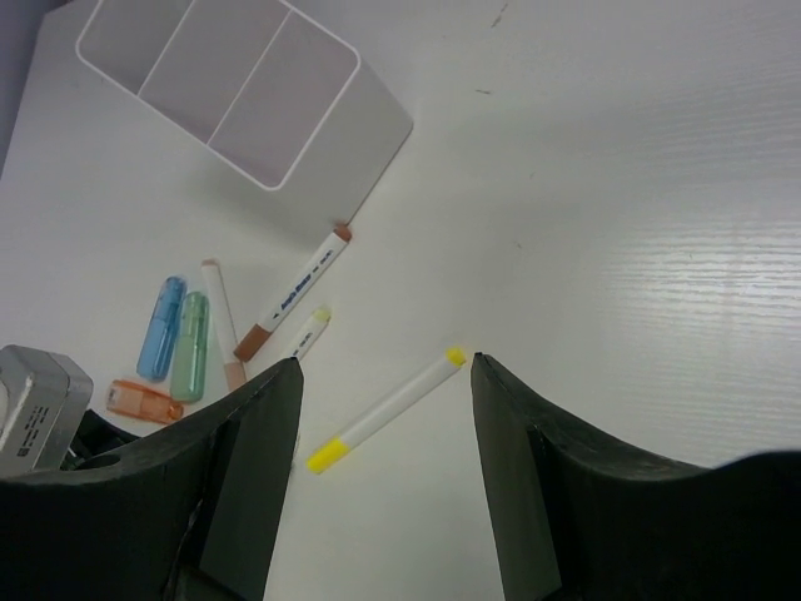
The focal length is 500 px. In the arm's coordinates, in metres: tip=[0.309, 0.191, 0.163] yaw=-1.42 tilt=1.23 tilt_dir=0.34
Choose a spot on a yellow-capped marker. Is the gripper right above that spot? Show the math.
Yellow-capped marker: pixel (446, 366)
Where the gripper would land: (517, 408)
Gap right in the picture: about -0.039 m
Gap up in the picture: about 0.026 m
Picture right, in the arm's axes = (cos(yaw), sin(yaw)) = (cos(-1.42), sin(-1.42)) = (0.150, -0.989)
Picture up, in the arm's axes = (-sin(yaw), cos(yaw)) = (0.989, 0.150)
Move = gap right * picture right + gap up * picture up = -0.039 * (0.150, -0.989) + 0.026 * (0.989, 0.150) = (0.020, 0.042) m
Goal = tip + move = (0.309, 0.191) + (0.020, 0.042) = (0.329, 0.233) m
Length of the move = sqrt(0.020^2 + 0.042^2) = 0.047 m
Lined up (within 0.02 m)? 0.047 >= 0.02, so no
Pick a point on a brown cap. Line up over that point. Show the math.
Brown cap: pixel (257, 337)
Where the gripper would land: (517, 408)
Gap right in the picture: about -0.179 m
Gap up in the picture: about 0.059 m
Picture right, in the arm's axes = (cos(yaw), sin(yaw)) = (cos(-1.42), sin(-1.42)) = (0.150, -0.989)
Picture up, in the arm's axes = (-sin(yaw), cos(yaw)) = (0.989, 0.150)
Move = gap right * picture right + gap up * picture up = -0.179 * (0.150, -0.989) + 0.059 * (0.989, 0.150) = (0.032, 0.186) m
Goal = tip + move = (0.309, 0.191) + (0.032, 0.186) = (0.341, 0.377) m
Length of the move = sqrt(0.032^2 + 0.186^2) = 0.189 m
Lined up before moving (within 0.02 m)? 0.189 >= 0.02, so no
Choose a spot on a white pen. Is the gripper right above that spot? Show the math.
White pen: pixel (341, 237)
Where the gripper would land: (517, 408)
Gap right in the picture: about -0.107 m
Gap up in the picture: about 0.119 m
Picture right, in the arm's axes = (cos(yaw), sin(yaw)) = (cos(-1.42), sin(-1.42)) = (0.150, -0.989)
Picture up, in the arm's axes = (-sin(yaw), cos(yaw)) = (0.989, 0.150)
Move = gap right * picture right + gap up * picture up = -0.107 * (0.150, -0.989) + 0.119 * (0.989, 0.150) = (0.102, 0.124) m
Goal = tip + move = (0.309, 0.191) + (0.102, 0.124) = (0.411, 0.315) m
Length of the move = sqrt(0.102^2 + 0.124^2) = 0.161 m
Lined up (within 0.02 m)? 0.161 >= 0.02, so no
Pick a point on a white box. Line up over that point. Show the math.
White box: pixel (279, 97)
Where the gripper would land: (517, 408)
Gap right in the picture: about -0.107 m
Gap up in the picture: about 0.185 m
Picture right, in the arm's axes = (cos(yaw), sin(yaw)) = (cos(-1.42), sin(-1.42)) = (0.150, -0.989)
Picture up, in the arm's axes = (-sin(yaw), cos(yaw)) = (0.989, 0.150)
Move = gap right * picture right + gap up * picture up = -0.107 * (0.150, -0.989) + 0.185 * (0.989, 0.150) = (0.167, 0.134) m
Goal = tip + move = (0.309, 0.191) + (0.167, 0.134) = (0.476, 0.325) m
Length of the move = sqrt(0.167^2 + 0.134^2) = 0.214 m
Lined up before moving (within 0.02 m)? 0.214 >= 0.02, so no
